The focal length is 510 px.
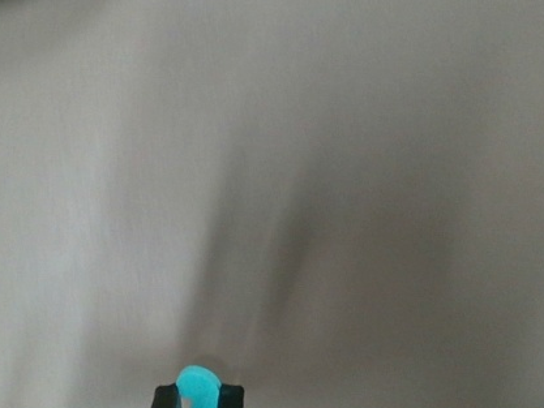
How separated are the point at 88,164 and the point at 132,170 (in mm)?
17

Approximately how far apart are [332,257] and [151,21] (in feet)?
0.36

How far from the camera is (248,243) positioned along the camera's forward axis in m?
0.19

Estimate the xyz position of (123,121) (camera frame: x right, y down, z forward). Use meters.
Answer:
(-0.055, -0.031, 0.185)

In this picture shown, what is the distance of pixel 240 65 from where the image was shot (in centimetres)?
19.1

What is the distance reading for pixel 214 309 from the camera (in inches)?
7.32

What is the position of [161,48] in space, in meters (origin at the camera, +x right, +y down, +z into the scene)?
(-0.041, -0.058, 0.188)

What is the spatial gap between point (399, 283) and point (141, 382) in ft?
0.34

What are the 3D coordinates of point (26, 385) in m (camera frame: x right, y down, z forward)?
(-0.091, 0.067, 0.177)

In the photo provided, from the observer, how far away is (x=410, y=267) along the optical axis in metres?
0.20

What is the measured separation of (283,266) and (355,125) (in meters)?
0.06

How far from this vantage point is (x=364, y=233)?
194mm

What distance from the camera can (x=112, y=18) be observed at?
0.612ft

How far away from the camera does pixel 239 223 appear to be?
0.618ft

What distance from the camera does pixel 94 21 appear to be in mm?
186

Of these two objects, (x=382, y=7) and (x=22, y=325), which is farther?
(x=382, y=7)

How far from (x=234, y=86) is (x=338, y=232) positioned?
0.07 meters

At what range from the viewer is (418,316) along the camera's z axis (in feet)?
0.64

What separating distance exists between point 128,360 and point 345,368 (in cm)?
8.1
